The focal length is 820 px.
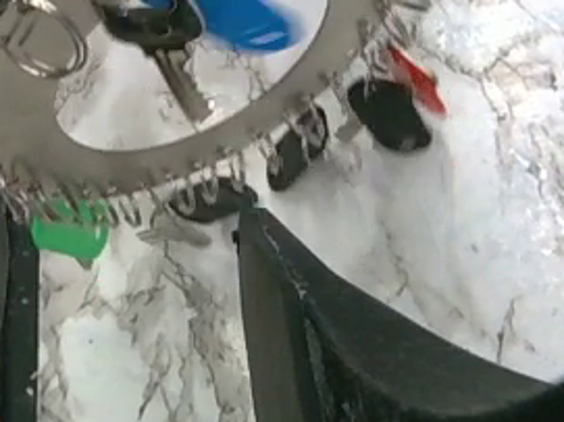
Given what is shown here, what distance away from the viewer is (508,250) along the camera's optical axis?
1.062 ft

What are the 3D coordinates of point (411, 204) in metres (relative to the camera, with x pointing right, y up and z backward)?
(0.050, 0.003, -0.336)

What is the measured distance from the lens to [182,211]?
0.356 m

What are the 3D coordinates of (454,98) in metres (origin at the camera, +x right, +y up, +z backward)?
(0.069, 0.046, -0.344)

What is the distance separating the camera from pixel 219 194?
351mm

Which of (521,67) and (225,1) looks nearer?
(225,1)

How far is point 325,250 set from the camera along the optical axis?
1.114ft

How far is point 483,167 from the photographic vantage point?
334mm

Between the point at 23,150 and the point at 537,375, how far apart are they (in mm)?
203

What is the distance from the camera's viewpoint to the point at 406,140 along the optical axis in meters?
0.342

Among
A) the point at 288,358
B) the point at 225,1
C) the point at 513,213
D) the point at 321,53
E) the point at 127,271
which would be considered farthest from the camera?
the point at 127,271

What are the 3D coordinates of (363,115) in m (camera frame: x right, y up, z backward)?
(0.033, 0.040, -0.347)

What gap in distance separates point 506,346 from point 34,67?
0.208 meters

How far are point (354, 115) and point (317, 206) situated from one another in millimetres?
42

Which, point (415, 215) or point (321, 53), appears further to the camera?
point (415, 215)

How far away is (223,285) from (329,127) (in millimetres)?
80

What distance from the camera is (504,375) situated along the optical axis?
0.084 metres

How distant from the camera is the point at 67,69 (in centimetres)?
17.9

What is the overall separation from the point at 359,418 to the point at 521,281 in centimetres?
26.5

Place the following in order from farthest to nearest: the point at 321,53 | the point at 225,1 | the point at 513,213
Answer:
1. the point at 513,213
2. the point at 321,53
3. the point at 225,1

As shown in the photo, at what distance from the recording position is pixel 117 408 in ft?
1.123

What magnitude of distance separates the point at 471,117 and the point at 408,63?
0.035 meters

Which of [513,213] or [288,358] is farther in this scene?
[513,213]
